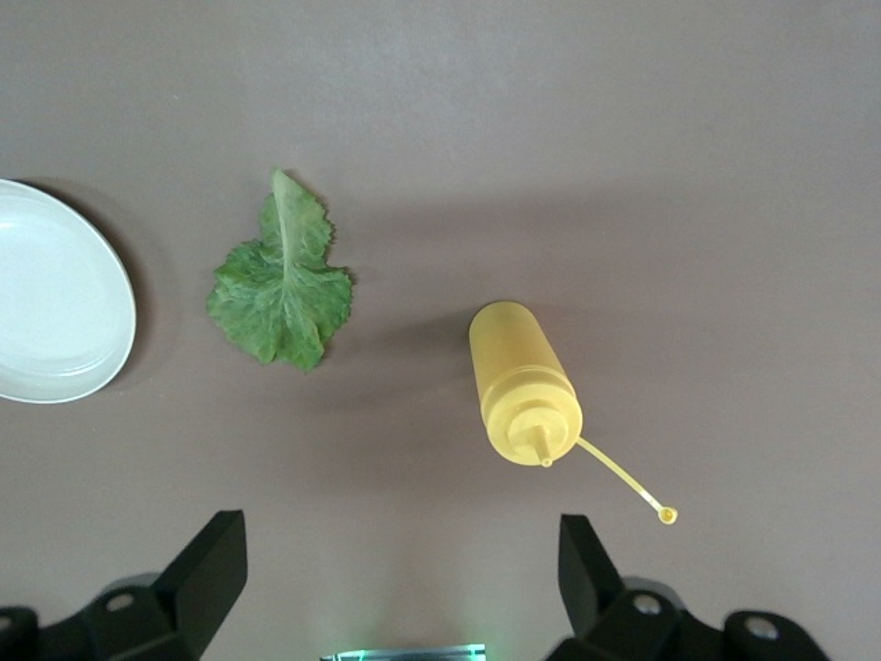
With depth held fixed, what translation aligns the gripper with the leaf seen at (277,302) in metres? left: 0.131, up: 0.051
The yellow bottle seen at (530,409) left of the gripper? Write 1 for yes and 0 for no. 0
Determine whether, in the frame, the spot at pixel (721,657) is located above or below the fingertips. below
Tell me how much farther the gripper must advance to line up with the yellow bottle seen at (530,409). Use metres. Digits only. 0.164
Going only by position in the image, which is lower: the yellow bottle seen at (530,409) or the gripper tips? the gripper tips
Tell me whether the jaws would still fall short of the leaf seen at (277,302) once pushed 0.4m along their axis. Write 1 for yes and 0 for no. 0
